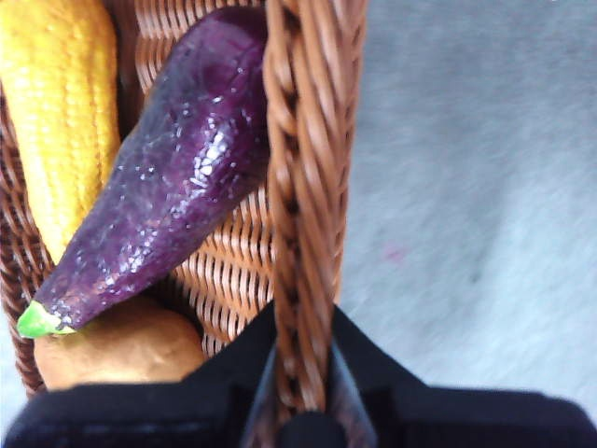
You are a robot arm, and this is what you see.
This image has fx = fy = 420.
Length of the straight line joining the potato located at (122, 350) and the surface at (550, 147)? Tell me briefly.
Approximately 0.193 m.
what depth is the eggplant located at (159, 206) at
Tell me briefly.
Approximately 0.128 m.
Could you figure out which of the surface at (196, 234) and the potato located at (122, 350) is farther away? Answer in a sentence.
The potato located at (122, 350) lies farther out.
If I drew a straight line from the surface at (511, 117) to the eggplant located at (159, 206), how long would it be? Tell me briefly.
Estimated: 0.143 m.
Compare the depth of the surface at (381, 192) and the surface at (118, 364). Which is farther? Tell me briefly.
Looks like the surface at (381, 192).
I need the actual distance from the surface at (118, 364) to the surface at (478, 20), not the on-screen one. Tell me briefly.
Just about 0.201 m.
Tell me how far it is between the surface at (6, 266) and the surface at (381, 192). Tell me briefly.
Just about 0.194 m.
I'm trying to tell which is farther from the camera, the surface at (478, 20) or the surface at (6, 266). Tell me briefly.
Probably the surface at (6, 266).
